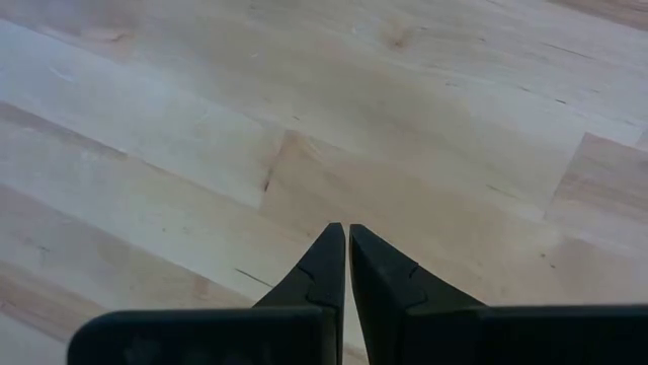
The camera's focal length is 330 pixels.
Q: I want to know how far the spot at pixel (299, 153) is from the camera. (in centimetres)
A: About 16.1 centimetres.
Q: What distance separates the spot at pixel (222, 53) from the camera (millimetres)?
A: It's 160 millimetres away.
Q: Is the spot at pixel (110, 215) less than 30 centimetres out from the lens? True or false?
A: true
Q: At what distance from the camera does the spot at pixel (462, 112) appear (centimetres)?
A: Approximately 14.6 centimetres.
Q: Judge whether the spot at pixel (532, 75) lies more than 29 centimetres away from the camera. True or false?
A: false
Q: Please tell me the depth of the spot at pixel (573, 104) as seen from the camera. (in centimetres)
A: 13.9 centimetres.
